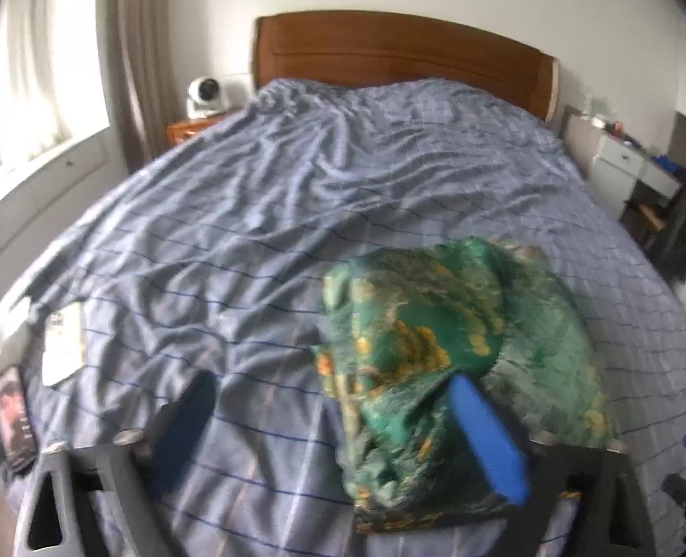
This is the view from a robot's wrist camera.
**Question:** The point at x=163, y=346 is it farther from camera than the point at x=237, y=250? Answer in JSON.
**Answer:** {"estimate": false}

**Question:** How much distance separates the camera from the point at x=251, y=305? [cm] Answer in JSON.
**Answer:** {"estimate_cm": 35.7}

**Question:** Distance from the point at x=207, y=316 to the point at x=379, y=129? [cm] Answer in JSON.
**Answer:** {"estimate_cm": 100.9}

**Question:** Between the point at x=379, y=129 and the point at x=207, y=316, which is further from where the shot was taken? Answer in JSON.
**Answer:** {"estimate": "point at x=379, y=129"}

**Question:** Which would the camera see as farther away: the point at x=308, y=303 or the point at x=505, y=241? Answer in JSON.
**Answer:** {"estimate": "point at x=505, y=241"}

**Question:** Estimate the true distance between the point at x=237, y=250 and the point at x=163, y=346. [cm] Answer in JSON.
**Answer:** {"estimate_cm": 16.8}

